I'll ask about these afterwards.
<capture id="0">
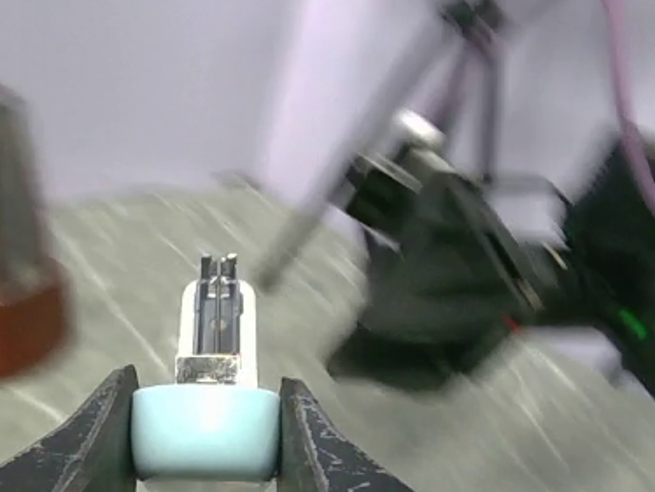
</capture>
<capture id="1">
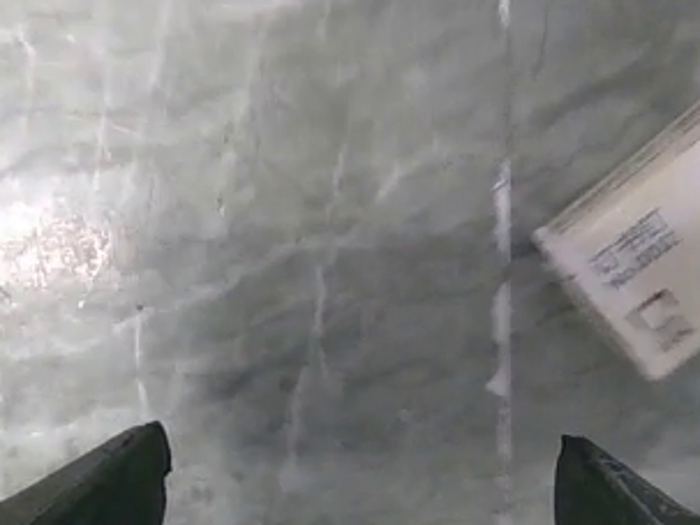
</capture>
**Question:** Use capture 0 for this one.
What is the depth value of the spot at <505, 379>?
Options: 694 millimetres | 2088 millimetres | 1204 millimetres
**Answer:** 694 millimetres

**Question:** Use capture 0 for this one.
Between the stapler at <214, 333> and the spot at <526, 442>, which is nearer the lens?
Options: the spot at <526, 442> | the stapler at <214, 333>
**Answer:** the stapler at <214, 333>

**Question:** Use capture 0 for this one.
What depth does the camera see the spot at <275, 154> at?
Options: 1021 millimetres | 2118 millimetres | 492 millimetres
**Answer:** 1021 millimetres

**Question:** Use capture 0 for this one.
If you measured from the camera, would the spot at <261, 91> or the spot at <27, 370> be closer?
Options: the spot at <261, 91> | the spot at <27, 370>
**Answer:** the spot at <27, 370>

